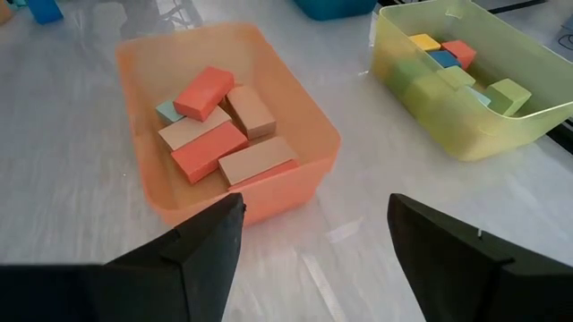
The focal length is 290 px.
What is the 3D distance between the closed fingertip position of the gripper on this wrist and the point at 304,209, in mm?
129

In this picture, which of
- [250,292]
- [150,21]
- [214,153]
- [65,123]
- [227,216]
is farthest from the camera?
[150,21]

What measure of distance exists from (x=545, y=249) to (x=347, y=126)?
18.9 cm

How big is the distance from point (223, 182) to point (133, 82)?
0.388 ft

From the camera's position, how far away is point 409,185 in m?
0.256

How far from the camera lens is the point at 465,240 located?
0.227 feet

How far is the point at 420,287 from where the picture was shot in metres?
0.086

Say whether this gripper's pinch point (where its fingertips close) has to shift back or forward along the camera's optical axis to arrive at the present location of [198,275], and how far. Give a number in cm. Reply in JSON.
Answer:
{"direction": "back", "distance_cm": 4.3}

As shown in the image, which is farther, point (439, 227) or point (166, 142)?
point (166, 142)

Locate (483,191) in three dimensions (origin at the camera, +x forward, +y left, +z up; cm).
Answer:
(25.6, -17.6, -2.7)

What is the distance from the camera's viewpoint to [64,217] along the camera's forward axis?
221 mm

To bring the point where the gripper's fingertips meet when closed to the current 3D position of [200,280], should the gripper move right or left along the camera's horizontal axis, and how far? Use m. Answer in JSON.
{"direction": "left", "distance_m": 0.030}

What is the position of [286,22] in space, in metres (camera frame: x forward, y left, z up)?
(0.421, -0.002, 0.201)

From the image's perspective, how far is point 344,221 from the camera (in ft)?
0.761

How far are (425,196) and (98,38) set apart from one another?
427 millimetres

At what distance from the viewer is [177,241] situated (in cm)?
6.9

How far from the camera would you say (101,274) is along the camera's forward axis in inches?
1.44

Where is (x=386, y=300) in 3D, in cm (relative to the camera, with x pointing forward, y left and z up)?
(19.7, -6.8, -9.5)

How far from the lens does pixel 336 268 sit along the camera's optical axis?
0.209 metres

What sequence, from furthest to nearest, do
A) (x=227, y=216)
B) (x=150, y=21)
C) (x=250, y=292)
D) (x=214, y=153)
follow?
(x=150, y=21)
(x=214, y=153)
(x=250, y=292)
(x=227, y=216)

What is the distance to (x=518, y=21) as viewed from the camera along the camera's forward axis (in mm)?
2367

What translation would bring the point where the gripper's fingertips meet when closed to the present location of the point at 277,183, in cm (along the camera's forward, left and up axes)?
(7.2, 1.5, 0.5)

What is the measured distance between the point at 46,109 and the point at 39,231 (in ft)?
0.466

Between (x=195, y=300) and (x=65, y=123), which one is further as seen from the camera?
(x=65, y=123)

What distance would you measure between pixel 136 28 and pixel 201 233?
0.417 metres

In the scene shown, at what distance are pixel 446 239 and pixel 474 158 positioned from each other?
0.792ft

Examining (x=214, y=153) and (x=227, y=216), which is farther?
(x=214, y=153)
